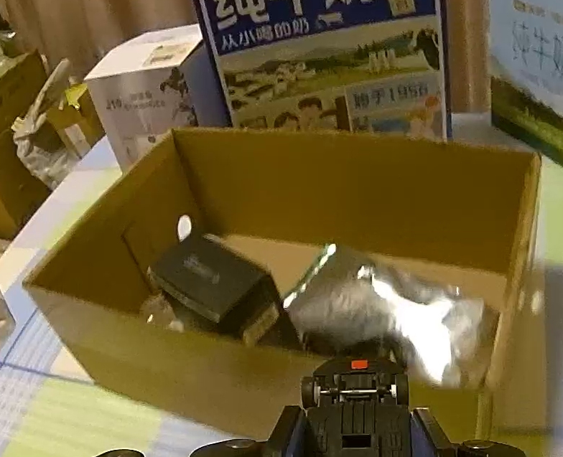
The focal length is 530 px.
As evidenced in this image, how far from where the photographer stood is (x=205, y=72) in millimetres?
537

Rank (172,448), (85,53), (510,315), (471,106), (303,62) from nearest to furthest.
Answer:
(510,315) → (172,448) → (303,62) → (471,106) → (85,53)

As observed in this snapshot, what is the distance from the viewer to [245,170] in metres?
0.494

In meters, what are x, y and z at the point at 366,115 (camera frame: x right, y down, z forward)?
(0.082, -0.113, 0.523)

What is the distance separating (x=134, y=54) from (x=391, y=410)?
0.527m

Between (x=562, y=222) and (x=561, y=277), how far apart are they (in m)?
0.078

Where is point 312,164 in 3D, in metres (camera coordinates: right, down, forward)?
(0.025, -0.054, 0.454)

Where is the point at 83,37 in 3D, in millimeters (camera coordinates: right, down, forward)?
(-701, -673, 1709)

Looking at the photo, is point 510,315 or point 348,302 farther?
point 348,302

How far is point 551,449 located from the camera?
303 millimetres

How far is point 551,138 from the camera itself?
1.777 ft

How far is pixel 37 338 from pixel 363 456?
483 mm

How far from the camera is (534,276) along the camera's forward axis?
43.0cm

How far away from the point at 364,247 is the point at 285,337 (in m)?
0.180

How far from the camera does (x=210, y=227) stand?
570 millimetres

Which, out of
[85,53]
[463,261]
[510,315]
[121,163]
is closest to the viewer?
[510,315]

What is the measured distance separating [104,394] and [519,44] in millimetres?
547

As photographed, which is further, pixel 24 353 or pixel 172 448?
pixel 24 353

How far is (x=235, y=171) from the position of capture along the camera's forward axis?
19.76 inches

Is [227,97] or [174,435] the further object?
[227,97]

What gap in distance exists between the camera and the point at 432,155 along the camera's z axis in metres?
0.394

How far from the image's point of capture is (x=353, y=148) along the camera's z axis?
42.5 centimetres

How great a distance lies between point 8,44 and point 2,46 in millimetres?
25
